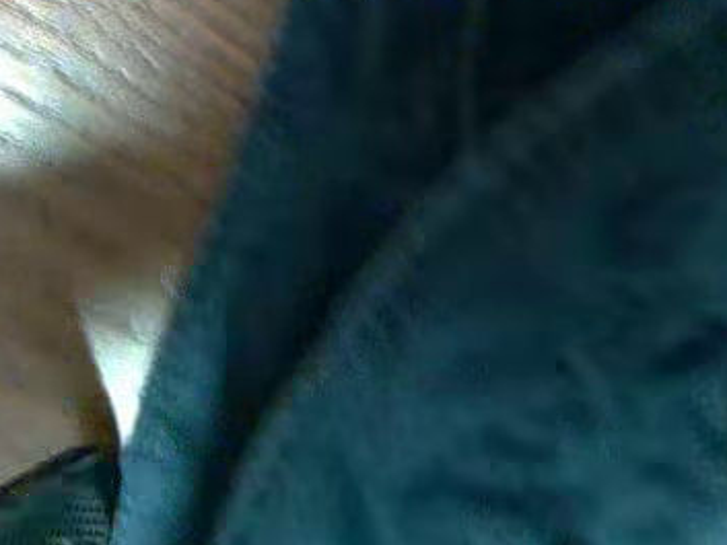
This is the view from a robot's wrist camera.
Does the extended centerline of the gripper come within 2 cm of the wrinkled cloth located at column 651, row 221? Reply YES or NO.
NO
